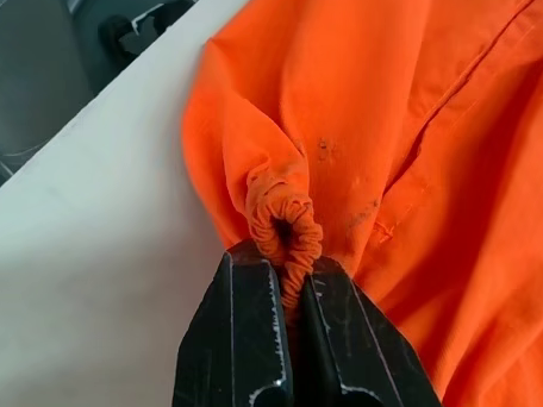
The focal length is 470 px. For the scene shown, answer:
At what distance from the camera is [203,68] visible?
0.114 meters

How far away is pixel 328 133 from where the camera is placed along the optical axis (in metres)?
0.109

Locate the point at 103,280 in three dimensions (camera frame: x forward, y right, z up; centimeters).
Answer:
(13.3, -4.9, -2.2)

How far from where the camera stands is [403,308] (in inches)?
4.12

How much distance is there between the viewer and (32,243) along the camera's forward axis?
0.126 meters

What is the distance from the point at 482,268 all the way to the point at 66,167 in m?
0.109

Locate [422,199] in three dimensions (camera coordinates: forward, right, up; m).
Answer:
(0.113, 0.035, 0.001)

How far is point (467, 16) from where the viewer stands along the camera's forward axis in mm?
127

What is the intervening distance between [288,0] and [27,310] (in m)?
0.108

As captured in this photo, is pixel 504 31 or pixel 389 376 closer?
pixel 389 376

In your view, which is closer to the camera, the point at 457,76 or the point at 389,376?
the point at 389,376

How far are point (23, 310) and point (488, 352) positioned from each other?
0.388ft

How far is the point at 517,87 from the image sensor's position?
0.127 m

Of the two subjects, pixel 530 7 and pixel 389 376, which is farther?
pixel 530 7

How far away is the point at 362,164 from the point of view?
0.344 ft

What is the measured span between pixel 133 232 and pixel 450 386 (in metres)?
0.092

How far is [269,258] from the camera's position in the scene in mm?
79

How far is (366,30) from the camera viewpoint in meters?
0.116

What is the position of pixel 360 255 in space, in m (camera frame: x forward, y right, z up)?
(0.099, 0.018, -0.011)

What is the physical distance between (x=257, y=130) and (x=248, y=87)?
1.9 centimetres

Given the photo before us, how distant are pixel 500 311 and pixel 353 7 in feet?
0.256
